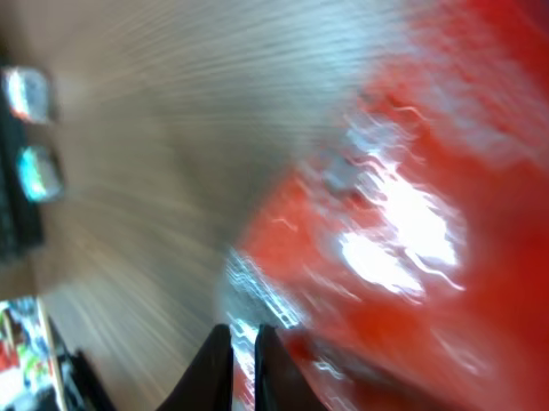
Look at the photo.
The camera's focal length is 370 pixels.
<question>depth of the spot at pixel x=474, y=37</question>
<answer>about 0.080 metres</answer>
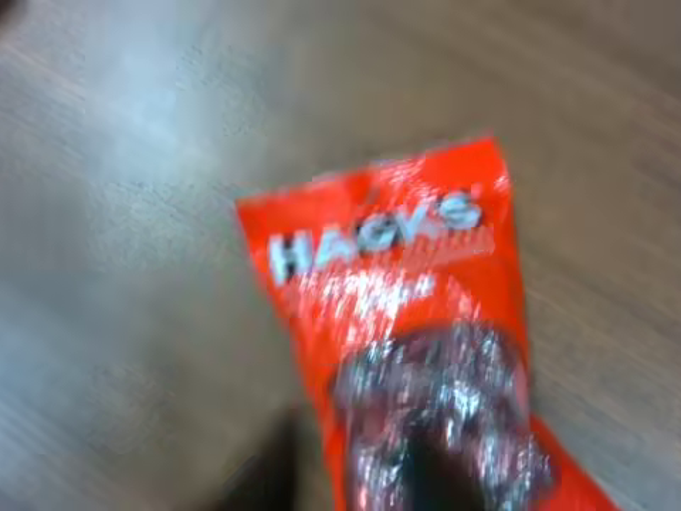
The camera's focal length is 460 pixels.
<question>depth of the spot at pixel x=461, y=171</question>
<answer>about 0.188 metres</answer>
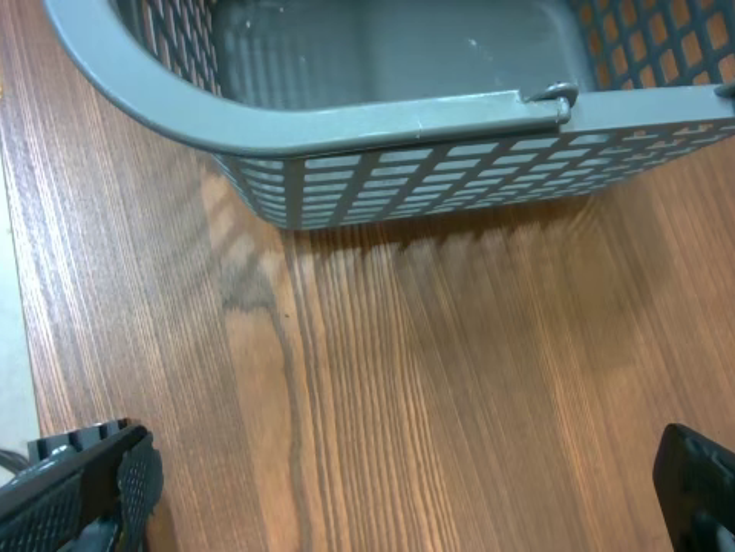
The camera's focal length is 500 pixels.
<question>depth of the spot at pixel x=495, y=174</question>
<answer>about 0.306 metres</answer>
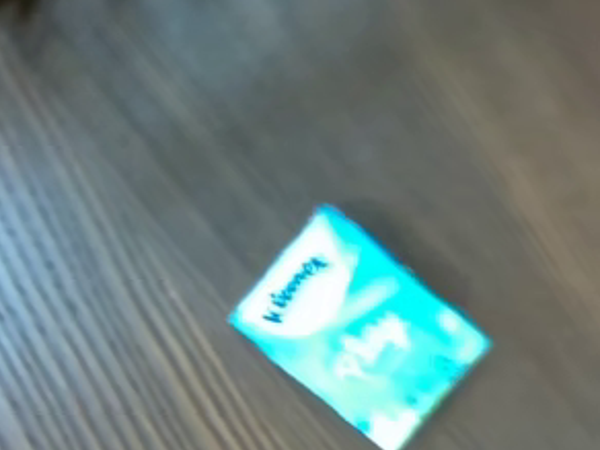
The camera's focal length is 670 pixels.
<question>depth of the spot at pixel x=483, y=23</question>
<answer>about 0.253 metres</answer>
